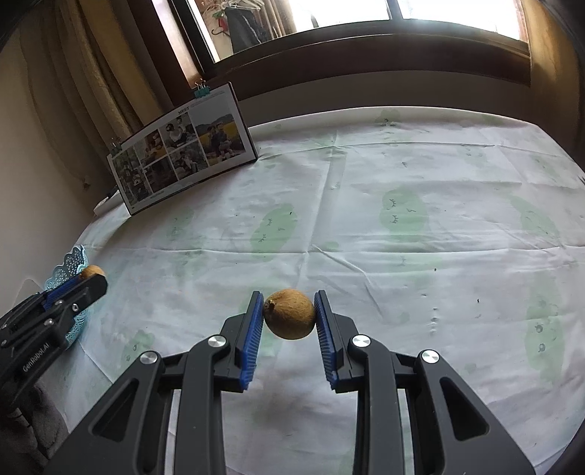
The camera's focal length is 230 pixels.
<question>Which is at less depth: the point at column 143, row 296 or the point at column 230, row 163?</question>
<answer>the point at column 143, row 296</answer>
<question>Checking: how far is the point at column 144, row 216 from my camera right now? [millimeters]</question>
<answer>about 366 mm</answer>
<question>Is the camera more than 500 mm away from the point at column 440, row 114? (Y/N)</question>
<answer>N</answer>
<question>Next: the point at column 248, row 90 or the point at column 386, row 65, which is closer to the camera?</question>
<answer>the point at column 386, row 65</answer>
